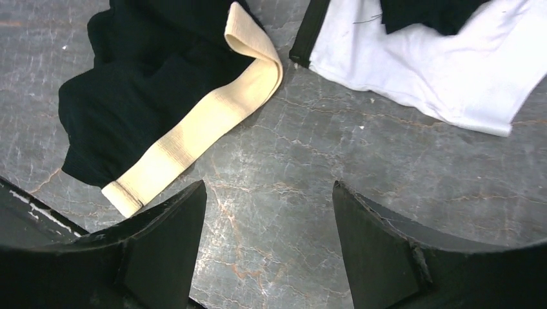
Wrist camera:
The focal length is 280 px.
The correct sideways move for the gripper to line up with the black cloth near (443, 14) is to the right.
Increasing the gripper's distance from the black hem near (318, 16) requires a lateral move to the left.
